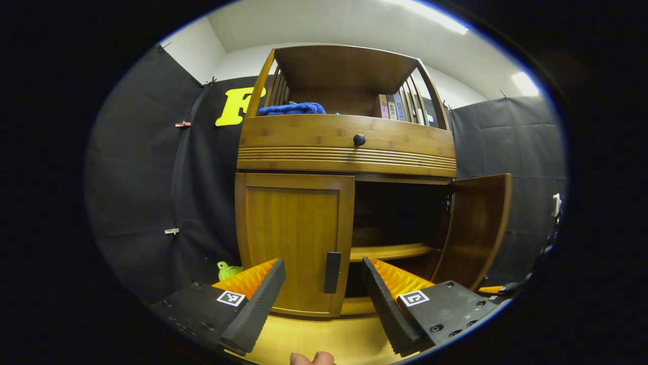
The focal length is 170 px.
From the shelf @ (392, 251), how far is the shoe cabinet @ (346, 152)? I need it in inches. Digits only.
12.4
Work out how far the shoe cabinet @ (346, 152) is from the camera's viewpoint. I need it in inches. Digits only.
13.7
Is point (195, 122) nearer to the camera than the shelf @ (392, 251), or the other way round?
shelf @ (392, 251)
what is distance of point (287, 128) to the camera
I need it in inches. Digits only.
14.0
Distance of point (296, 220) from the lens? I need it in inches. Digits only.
13.9
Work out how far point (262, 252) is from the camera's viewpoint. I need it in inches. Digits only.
13.9
